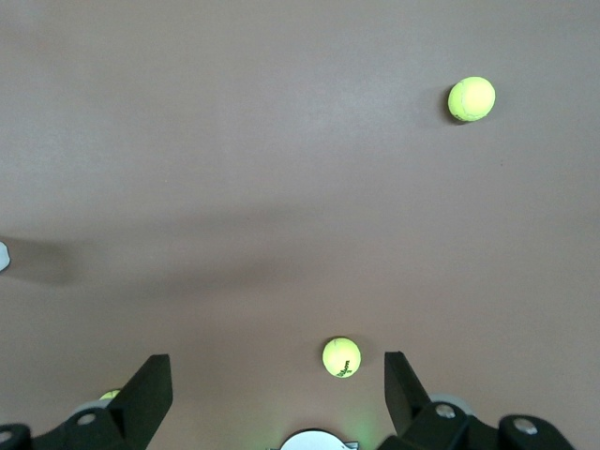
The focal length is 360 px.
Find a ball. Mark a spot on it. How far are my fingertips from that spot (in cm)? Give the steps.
Where the fingertips would meet: pixel (278, 358), depth: about 16.4 cm
Ball: pixel (472, 97), depth: about 53.8 cm
Forward = object depth - fingertip depth = 53.8 - 16.4 = 37.4 cm
Right of the fingertips: about 26.4 cm
Down from the fingertips: about -25.2 cm
Distance = sqrt(forward^2 + right^2 + down^2) = sqrt(37.4^2 + 26.4^2 + (-25.2)^2) = 52.3 cm
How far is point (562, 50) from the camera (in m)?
0.572
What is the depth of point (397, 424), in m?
0.130
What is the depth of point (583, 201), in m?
0.621
